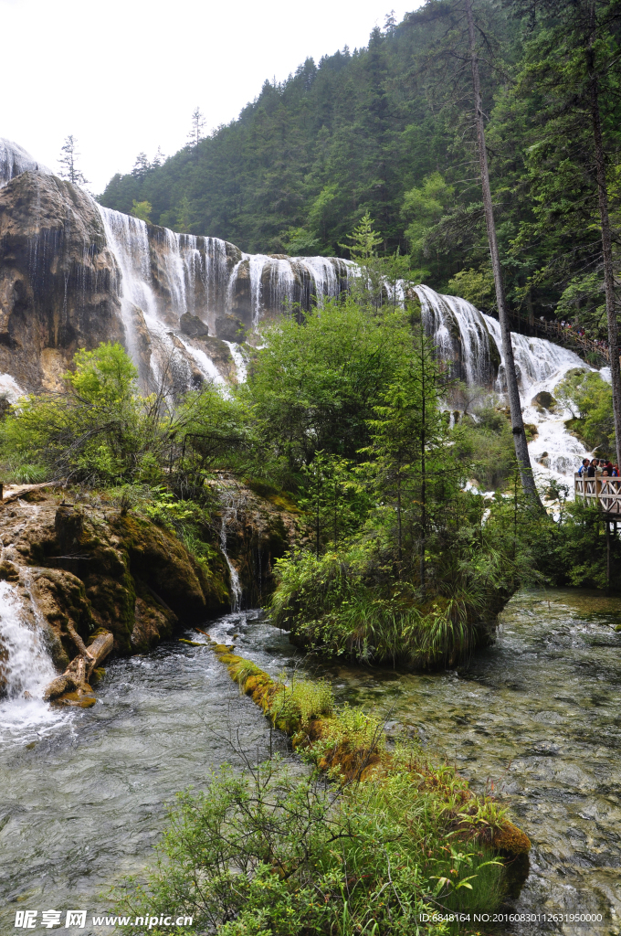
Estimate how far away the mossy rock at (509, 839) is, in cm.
302.5
